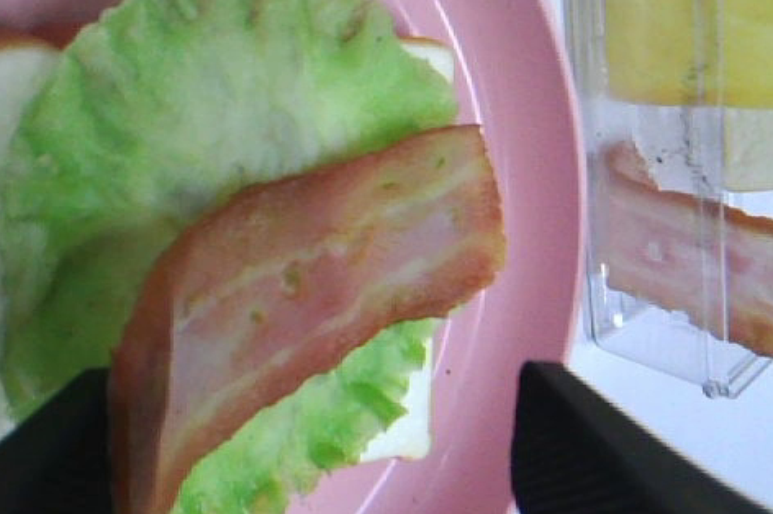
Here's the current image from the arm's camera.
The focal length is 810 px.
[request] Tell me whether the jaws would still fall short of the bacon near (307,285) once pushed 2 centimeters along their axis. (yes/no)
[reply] yes
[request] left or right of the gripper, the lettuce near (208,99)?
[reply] left
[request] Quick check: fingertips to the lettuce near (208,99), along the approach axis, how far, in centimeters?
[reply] 4.8 centimeters
